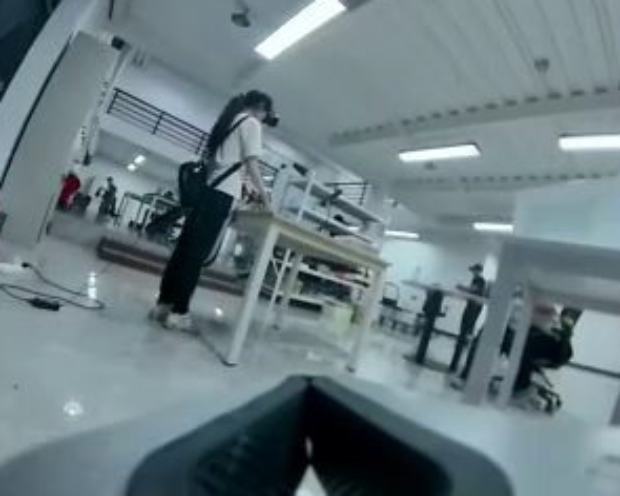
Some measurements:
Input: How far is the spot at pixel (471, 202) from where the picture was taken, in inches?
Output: About 177.4 in.
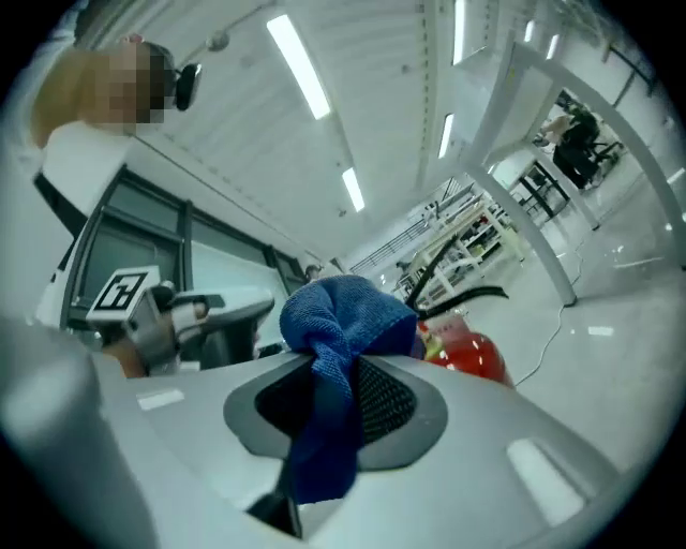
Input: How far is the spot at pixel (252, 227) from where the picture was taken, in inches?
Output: About 95.5 in.
